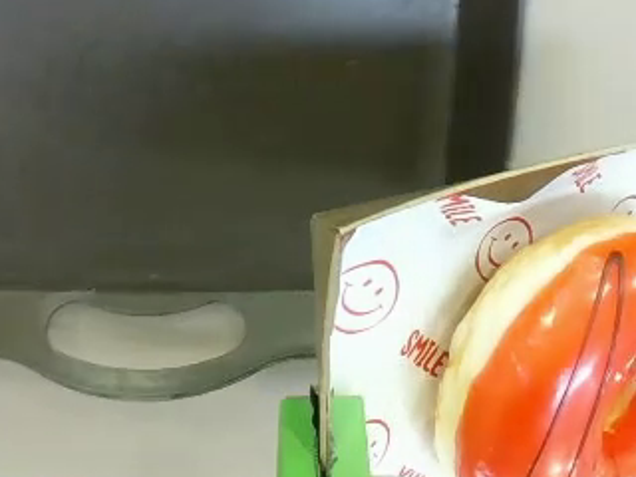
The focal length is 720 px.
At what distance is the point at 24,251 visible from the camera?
288 mm

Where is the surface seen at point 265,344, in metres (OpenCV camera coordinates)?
(-0.022, 0.044, 0.296)

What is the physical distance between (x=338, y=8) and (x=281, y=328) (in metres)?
0.13

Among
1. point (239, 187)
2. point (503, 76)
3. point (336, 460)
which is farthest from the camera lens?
point (239, 187)

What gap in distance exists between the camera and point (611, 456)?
0.17m

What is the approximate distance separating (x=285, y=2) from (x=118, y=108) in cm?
7.5

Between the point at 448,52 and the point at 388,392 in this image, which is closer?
the point at 388,392

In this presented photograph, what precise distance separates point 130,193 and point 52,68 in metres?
0.06

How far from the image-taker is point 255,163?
282mm

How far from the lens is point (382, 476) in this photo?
0.529 feet

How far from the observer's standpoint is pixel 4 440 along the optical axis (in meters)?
0.33

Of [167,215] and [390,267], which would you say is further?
[167,215]

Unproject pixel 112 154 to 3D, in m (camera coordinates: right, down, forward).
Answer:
(-0.081, -0.033, 0.275)

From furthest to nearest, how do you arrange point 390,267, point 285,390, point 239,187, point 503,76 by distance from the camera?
point 285,390, point 239,187, point 503,76, point 390,267

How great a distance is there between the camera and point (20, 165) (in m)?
0.27

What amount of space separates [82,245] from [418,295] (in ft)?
0.60

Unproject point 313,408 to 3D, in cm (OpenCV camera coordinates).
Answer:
(-0.1, 3.3, 13.8)

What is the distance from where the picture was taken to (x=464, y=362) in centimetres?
15.4

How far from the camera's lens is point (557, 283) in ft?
0.49

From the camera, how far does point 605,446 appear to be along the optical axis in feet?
0.57

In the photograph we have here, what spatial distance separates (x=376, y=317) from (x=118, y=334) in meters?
0.19
